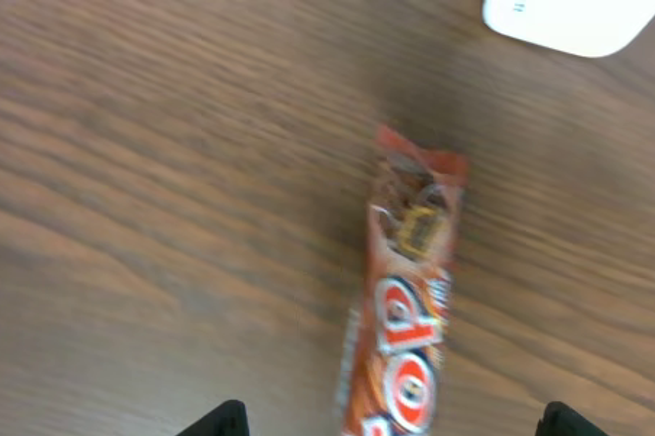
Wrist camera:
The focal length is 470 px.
lateral correction for the red snack wrapper at (394, 339):
0.3 centimetres right
jaw tips to the red snack wrapper at (394, 339) forward along the gripper's pointing direction:
9.2 centimetres
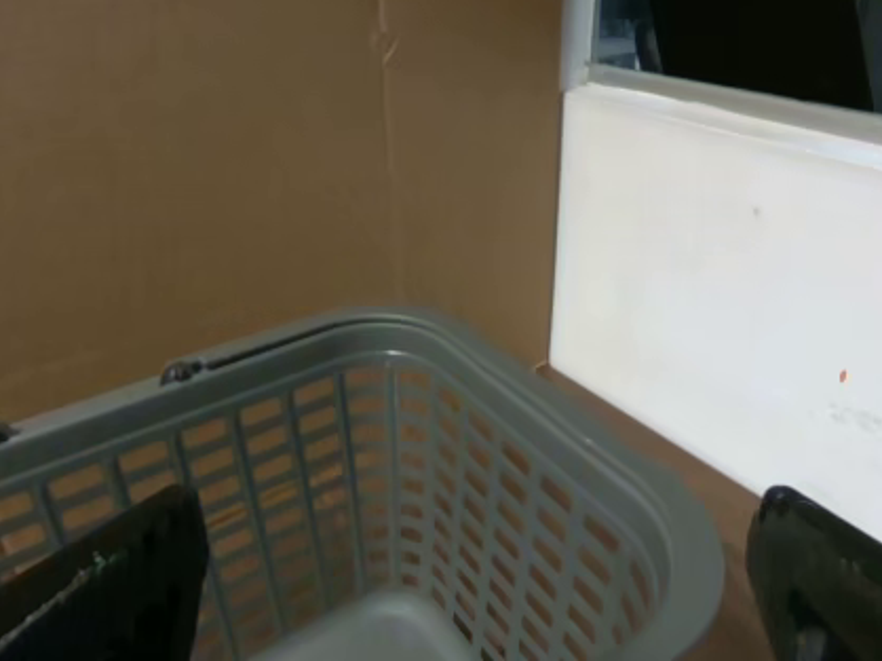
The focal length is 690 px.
lateral correction for the grey basket at (410, 482):
4.6 centimetres left
jaw tips to the grey basket at (410, 482) forward along the gripper's pointing direction:
31.3 centimetres
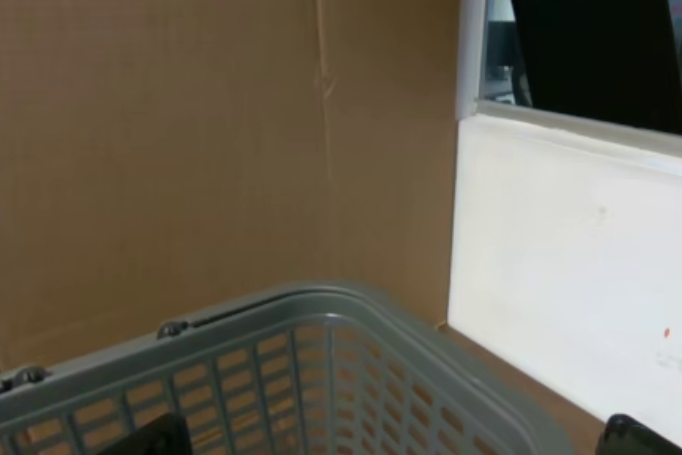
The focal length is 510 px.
lateral correction for the grey basket at (344, 410):
4.5 centimetres left
jaw tips to the grey basket at (344, 410) forward along the gripper's pointing direction:
31.3 centimetres
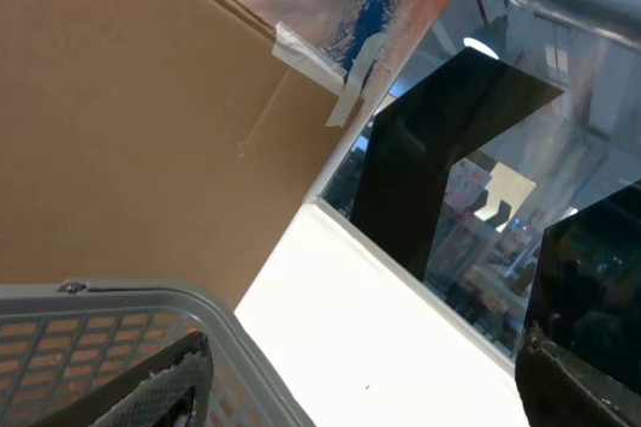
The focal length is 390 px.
lateral correction for the grey basket at (64, 336):
30.1 centimetres left
jaw tips to the grey basket at (64, 336) forward along the gripper's pointing direction:
22.6 centimetres
